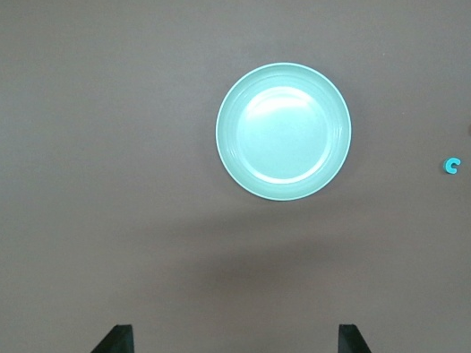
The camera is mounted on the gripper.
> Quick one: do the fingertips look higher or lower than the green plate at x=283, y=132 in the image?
Lower
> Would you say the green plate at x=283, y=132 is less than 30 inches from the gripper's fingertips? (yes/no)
Yes
